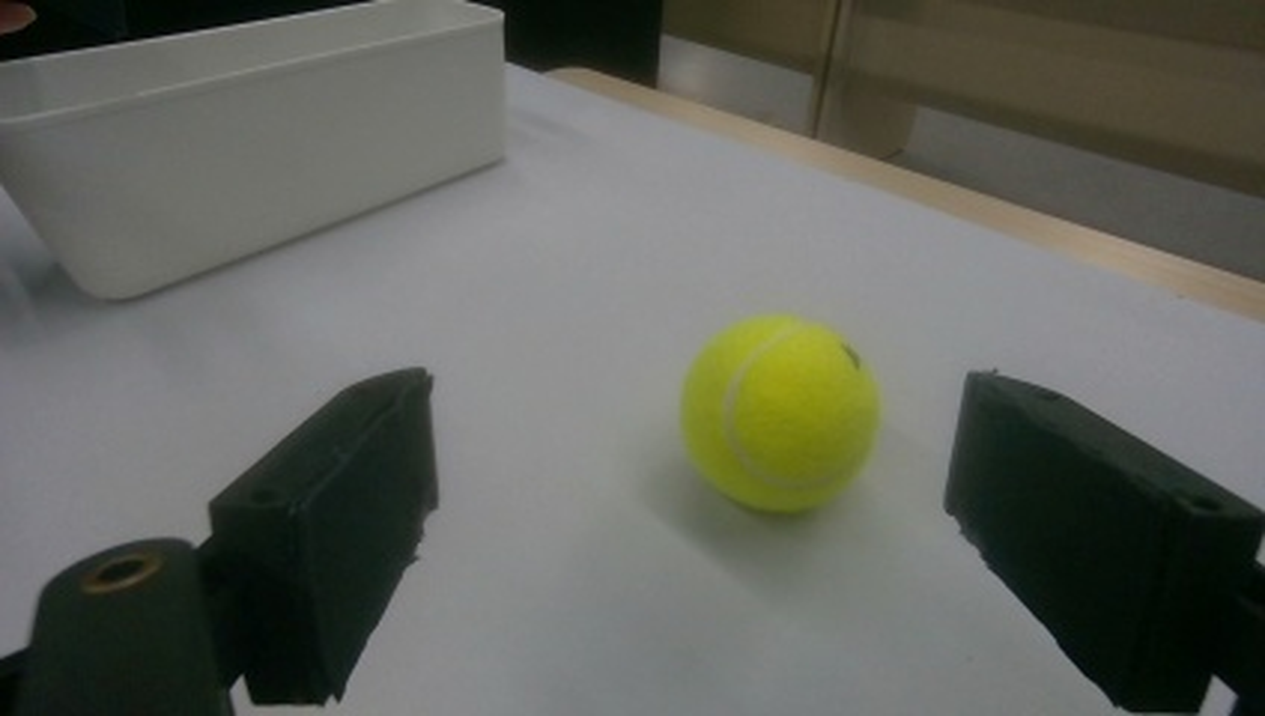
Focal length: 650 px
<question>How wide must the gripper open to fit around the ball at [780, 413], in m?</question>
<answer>0.063 meters</answer>
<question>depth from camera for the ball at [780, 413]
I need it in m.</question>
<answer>Around 0.196 meters.</answer>
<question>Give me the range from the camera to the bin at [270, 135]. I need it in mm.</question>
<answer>Roughly 335 millimeters from the viewpoint.</answer>
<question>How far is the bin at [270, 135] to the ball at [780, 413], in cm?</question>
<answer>It's about 30.2 centimeters.</answer>
